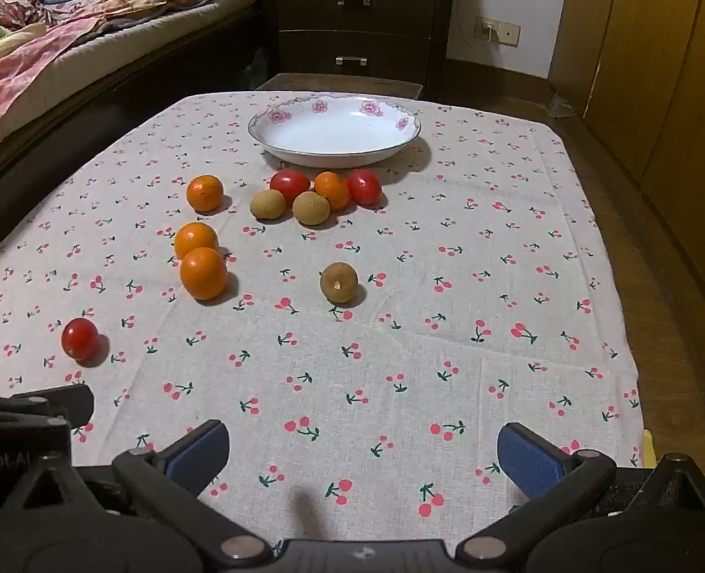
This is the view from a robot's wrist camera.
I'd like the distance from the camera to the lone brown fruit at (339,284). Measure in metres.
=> 0.271 metres
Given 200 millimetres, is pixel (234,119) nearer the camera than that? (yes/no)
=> No
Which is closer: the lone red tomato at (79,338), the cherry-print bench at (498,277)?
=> The lone red tomato
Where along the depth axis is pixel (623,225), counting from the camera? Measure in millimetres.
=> 866 millimetres
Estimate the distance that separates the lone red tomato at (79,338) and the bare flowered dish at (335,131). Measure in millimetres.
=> 365 millimetres
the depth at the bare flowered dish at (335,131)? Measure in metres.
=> 0.473 metres
